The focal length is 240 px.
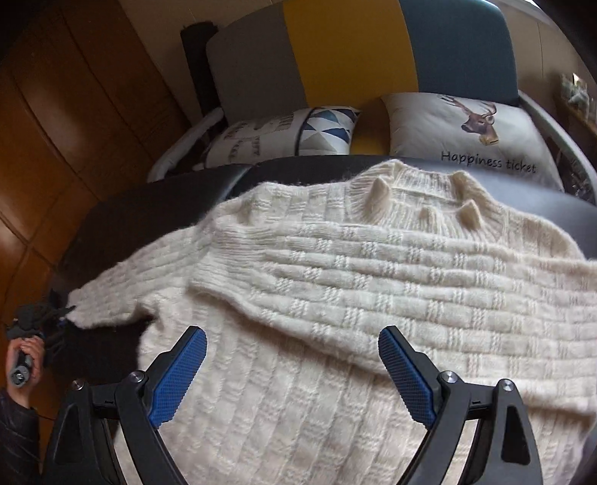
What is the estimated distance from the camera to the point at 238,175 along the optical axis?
363mm

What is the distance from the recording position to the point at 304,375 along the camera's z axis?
0.461ft

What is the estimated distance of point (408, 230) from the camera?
18.6cm

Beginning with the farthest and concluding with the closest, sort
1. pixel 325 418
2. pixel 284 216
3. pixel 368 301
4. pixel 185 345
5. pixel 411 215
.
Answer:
1. pixel 284 216
2. pixel 411 215
3. pixel 368 301
4. pixel 325 418
5. pixel 185 345

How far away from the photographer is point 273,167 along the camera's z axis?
0.340m

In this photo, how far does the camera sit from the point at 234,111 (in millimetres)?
840

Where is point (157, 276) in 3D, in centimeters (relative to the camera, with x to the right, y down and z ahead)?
(-16.5, 3.8, 23.8)

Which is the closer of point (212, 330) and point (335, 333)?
point (335, 333)

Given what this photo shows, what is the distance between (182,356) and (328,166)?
28.2cm

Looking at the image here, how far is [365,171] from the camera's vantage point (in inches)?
9.27

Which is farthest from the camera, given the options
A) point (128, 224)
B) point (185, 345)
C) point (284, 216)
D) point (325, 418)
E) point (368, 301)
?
point (128, 224)

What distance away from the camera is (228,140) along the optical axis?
67.7 cm

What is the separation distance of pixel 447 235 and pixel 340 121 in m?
0.548

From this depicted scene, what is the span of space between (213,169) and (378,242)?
35.0cm

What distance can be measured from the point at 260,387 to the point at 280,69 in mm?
879

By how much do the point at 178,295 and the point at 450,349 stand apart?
0.232 meters

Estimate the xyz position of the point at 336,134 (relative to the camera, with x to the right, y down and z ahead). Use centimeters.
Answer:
(10.1, -28.9, 57.3)

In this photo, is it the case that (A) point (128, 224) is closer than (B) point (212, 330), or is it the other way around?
(B) point (212, 330)

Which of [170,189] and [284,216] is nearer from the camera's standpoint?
[284,216]

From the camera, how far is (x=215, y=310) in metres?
0.188

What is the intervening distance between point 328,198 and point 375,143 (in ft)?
1.626

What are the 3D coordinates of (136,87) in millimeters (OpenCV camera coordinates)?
(-891, -901, 865)

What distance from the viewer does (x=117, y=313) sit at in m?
0.233
